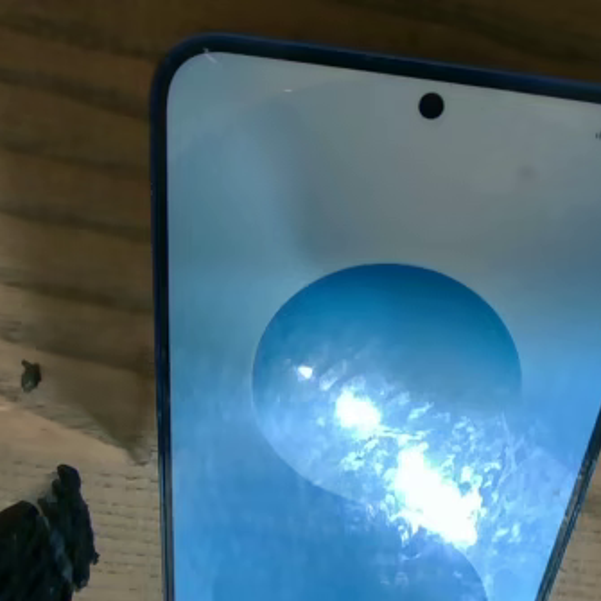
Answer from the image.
Prompt: From the wrist camera view, how far is the phone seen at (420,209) from the fingertips?
Response: 2 inches.

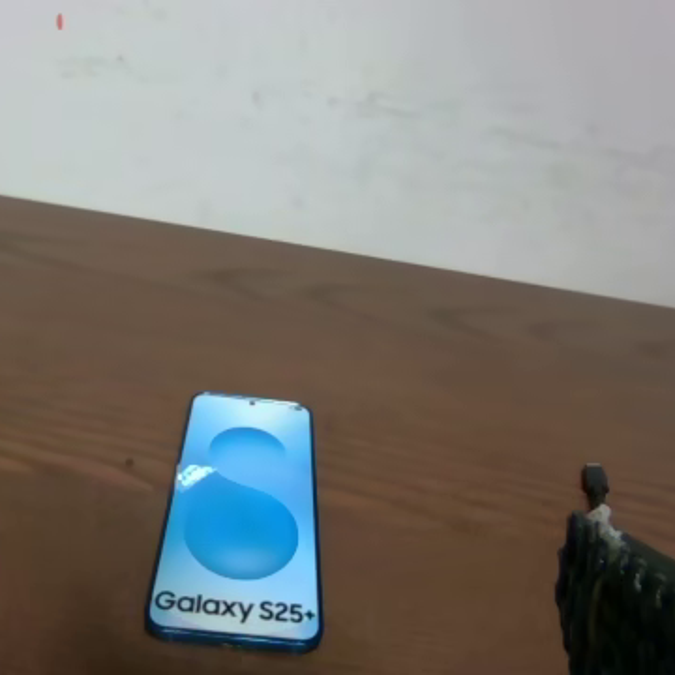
Prompt: From the wrist camera view, how far is the phone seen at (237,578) from the fingertips?
Response: 7 inches.

